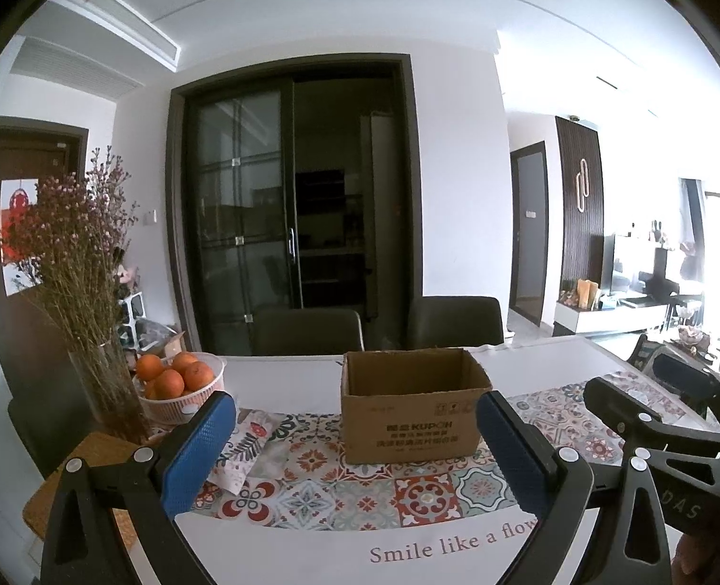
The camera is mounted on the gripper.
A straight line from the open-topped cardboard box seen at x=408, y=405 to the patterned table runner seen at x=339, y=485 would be 18 cm long.
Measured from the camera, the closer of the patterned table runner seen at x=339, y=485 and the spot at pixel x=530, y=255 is the patterned table runner seen at x=339, y=485.
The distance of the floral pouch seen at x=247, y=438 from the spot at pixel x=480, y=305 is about 92 cm.
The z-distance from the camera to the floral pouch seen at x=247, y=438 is 43 cm.
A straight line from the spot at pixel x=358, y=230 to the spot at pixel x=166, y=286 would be 134 cm long.
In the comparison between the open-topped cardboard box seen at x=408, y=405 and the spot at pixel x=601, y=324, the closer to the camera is the open-topped cardboard box seen at x=408, y=405.
